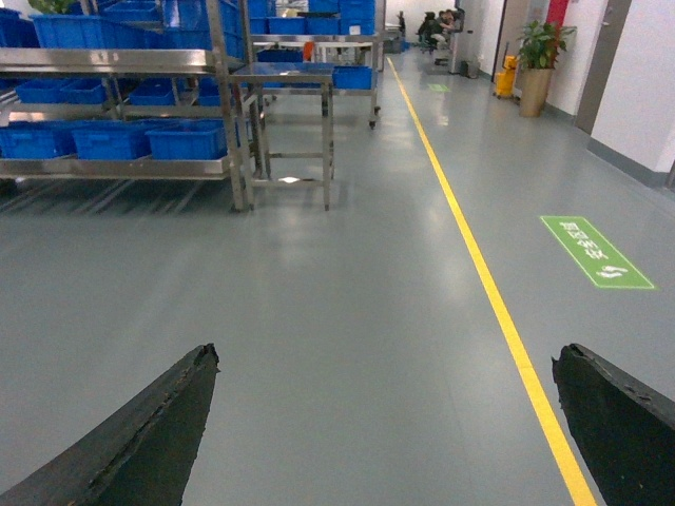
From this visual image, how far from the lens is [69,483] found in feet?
0.194

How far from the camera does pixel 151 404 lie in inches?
2.98

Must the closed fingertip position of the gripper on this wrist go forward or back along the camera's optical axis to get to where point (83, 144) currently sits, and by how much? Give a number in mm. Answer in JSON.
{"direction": "forward", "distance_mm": 2223}

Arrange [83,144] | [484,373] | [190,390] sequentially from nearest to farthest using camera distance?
[190,390] → [484,373] → [83,144]

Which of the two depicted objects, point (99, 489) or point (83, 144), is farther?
point (83, 144)

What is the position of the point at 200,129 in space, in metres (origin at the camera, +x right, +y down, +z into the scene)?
(-0.917, -0.846, 2.680)

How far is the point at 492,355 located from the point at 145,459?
63.09 inches

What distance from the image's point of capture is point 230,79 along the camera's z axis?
2.222 m

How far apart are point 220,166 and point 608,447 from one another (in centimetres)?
242.7

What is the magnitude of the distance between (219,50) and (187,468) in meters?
2.403

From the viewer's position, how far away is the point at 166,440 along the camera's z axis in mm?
75

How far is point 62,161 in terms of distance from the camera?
91.47 inches

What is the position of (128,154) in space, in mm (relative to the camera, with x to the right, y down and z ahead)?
(-1208, -602, 2347)

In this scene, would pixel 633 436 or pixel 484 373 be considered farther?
pixel 484 373

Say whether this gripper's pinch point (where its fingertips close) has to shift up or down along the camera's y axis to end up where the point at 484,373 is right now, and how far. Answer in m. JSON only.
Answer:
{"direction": "down", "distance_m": 0.363}

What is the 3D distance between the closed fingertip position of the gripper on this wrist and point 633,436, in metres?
0.051

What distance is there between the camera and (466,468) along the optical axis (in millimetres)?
1163

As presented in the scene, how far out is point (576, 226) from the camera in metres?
2.461

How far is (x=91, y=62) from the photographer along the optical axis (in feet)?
6.741

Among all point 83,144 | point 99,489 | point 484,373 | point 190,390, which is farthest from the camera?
point 83,144

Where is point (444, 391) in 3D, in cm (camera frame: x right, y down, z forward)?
(32.5, 42.6, 139.4)

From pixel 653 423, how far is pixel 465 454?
4.163 feet

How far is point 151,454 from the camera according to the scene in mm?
71

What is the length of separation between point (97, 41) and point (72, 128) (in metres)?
0.638

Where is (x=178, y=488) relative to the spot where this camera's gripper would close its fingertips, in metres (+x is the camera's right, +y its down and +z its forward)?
(-0.042, 0.022, -0.018)

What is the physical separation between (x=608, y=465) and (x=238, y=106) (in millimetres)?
2495
